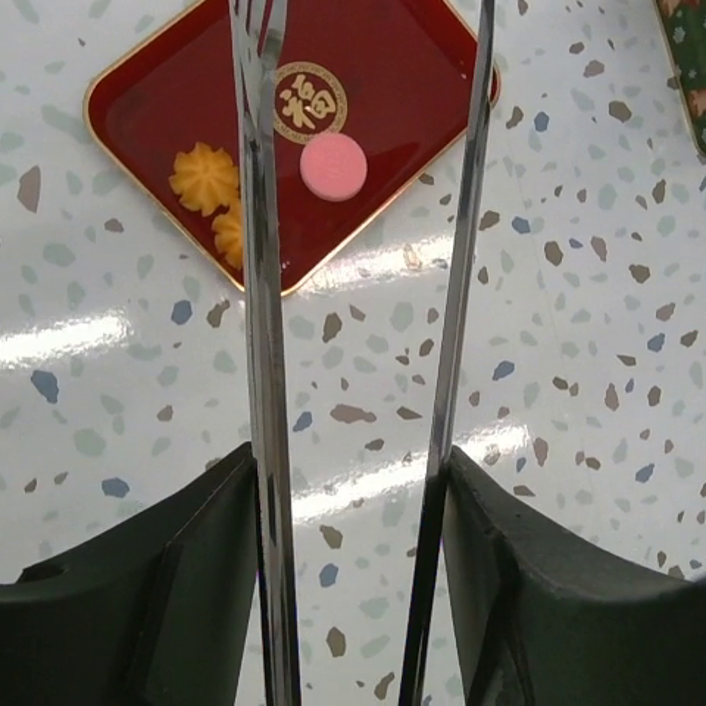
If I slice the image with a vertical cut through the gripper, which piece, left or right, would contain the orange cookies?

Left.

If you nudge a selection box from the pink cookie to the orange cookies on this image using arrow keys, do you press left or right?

Left.

